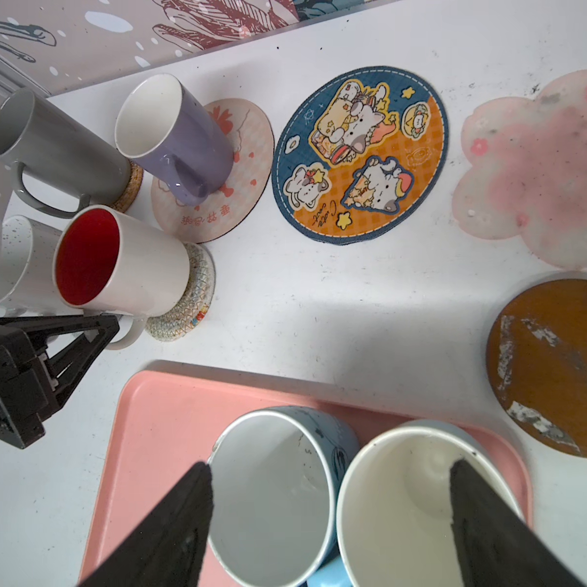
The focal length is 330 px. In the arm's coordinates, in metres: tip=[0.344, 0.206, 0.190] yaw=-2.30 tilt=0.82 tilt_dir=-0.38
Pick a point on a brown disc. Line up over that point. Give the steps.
Brown disc: at (584, 361)
Going straight down, the gripper lands at: (381, 446)
Offset right in the picture ≈ 0.117 m
Offset up in the picture ≈ 0.043 m
Picture right, in the arm's axes = (cos(yaw), sin(yaw)) = (cos(-2.30), sin(-2.30)) = (-0.666, -0.746)
Picture up, in the arm's axes = (-sin(yaw), cos(yaw)) = (0.746, -0.666)
Move = offset right * picture right + offset up * picture up = 0.117 * (-0.666, -0.746) + 0.043 * (0.746, -0.666) = (-0.046, -0.116) m
Goal = tip + move = (0.344, 0.206) + (-0.046, -0.116) = (0.298, 0.090) m
Distance to move = sqrt((-0.046)^2 + (-0.116)^2) = 0.125 m
Lined up to begin with (within 0.02 m)? 0.125 >= 0.02, so no
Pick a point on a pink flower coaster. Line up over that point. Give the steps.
Pink flower coaster: at (572, 164)
Going straight down, the gripper lands at: (381, 446)
Offset right in the picture ≈ 0.136 m
Offset up in the picture ≈ 0.184 m
Picture right, in the arm's axes = (cos(yaw), sin(yaw)) = (cos(-2.30), sin(-2.30)) = (-0.666, -0.746)
Picture up, in the arm's axes = (-sin(yaw), cos(yaw)) = (0.746, -0.666)
Move = offset right * picture right + offset up * picture up = 0.136 * (-0.666, -0.746) + 0.184 * (0.746, -0.666) = (0.047, -0.224) m
Goal = tip + move = (0.344, 0.206) + (0.047, -0.224) = (0.391, -0.018) m
Distance to move = sqrt(0.047^2 + (-0.224)^2) = 0.229 m
Lined up to begin with (within 0.02 m)? 0.229 >= 0.02, so no
